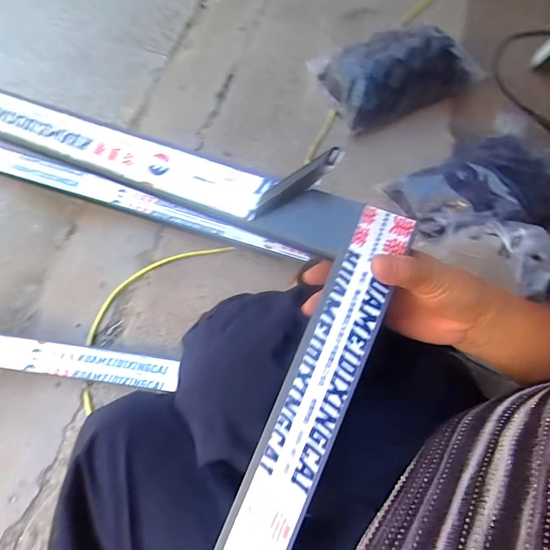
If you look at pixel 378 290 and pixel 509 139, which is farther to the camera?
pixel 509 139

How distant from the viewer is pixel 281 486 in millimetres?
268

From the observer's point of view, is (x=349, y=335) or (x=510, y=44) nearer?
(x=349, y=335)

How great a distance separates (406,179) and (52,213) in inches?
33.55

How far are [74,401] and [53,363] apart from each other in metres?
0.083

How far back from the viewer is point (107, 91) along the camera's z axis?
3.329 feet

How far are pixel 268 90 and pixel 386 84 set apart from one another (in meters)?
0.299

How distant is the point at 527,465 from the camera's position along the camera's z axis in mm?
199

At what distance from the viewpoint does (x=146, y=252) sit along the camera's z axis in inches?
32.28

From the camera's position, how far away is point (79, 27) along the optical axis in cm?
113.4

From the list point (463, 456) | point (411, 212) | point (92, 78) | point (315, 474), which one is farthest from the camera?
point (92, 78)

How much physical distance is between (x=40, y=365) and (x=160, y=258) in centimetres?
30.1

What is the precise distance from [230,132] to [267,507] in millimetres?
843

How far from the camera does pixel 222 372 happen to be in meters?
0.312

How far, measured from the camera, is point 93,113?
3.468 feet

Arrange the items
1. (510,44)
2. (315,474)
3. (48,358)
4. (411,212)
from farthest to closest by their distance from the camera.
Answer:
(510,44)
(411,212)
(48,358)
(315,474)

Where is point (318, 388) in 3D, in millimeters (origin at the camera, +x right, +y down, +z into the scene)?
(32, 85, 276)

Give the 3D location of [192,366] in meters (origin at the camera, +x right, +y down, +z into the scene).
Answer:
(-0.073, 0.081, 0.326)

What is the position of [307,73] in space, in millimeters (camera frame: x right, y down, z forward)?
(87, -545, 1005)

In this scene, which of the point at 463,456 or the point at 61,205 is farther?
the point at 61,205

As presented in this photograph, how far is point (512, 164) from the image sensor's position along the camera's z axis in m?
0.825

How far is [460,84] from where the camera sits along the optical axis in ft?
3.348

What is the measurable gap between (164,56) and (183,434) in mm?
1172
